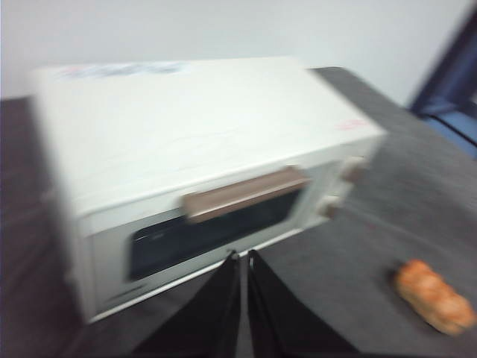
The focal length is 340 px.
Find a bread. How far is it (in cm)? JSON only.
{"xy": [433, 298], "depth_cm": 47.1}
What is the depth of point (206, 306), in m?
0.082
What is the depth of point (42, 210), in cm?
47.9
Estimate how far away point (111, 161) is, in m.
0.288
